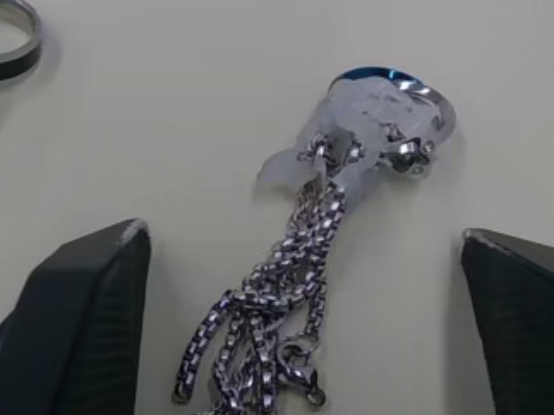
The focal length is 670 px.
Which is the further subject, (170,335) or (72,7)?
(72,7)

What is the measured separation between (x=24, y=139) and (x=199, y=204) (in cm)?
3.3

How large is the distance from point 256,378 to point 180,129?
4.6 cm

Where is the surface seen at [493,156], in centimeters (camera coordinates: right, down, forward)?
(3.7, -0.9, 11.7)

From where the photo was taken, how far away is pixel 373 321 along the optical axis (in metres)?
0.10

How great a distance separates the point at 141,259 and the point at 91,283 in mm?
16

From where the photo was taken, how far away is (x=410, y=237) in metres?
0.11

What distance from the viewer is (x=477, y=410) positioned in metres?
0.09

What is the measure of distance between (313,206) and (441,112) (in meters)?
0.03

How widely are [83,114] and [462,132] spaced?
0.220 ft

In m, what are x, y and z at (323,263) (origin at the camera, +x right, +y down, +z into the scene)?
(0.007, 0.009, 0.102)

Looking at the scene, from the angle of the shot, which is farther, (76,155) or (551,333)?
(76,155)

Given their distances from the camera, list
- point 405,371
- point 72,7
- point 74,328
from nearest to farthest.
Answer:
point 74,328
point 405,371
point 72,7

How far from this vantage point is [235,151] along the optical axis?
0.11 meters

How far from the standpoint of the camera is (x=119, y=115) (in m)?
0.12

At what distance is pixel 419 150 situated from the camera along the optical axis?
10.7cm

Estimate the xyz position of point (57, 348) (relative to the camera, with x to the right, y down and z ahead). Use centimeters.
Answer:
(-2.4, 1.5, 7.1)

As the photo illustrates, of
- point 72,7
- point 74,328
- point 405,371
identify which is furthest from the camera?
point 72,7

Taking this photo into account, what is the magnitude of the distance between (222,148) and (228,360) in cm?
3.8

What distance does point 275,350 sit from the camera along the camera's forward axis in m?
0.09

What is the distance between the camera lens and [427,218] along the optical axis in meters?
0.11

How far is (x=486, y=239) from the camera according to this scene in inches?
4.02
